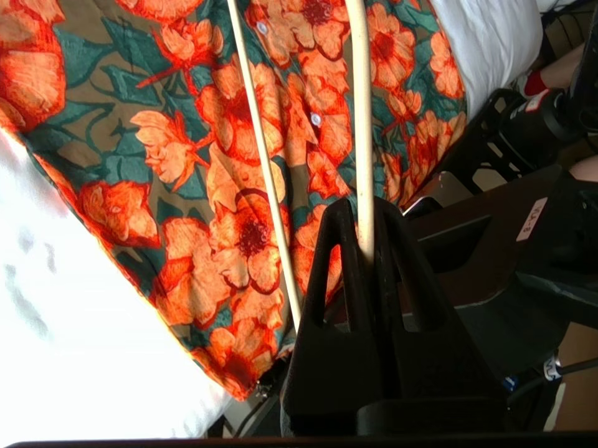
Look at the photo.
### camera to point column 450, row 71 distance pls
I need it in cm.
54.3 cm

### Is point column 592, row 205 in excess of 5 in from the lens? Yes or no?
yes

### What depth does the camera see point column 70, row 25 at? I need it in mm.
336 mm

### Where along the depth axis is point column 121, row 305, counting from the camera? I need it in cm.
34.3 cm

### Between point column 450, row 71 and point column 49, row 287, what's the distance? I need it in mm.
524 mm

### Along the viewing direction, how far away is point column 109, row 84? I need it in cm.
34.9 cm

